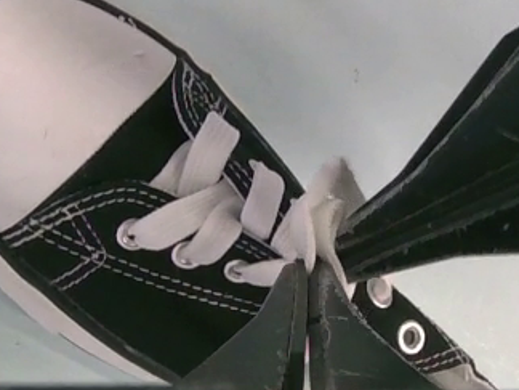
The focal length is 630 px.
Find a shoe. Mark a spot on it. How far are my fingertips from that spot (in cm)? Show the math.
Where the fingertips would meet: pixel (306, 281), depth: about 14.9 cm
Shoe: pixel (93, 169), depth: about 16.7 cm
Ahead = object depth - fingertip depth = 16.7 - 14.9 = 1.8 cm
Right of the fingertips: about -5.7 cm
Down from the fingertips: about -2.8 cm
Distance = sqrt(ahead^2 + right^2 + down^2) = sqrt(1.8^2 + (-5.7)^2 + (-2.8)^2) = 6.6 cm
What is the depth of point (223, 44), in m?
0.232
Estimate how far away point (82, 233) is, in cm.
17.0
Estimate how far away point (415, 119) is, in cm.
27.3
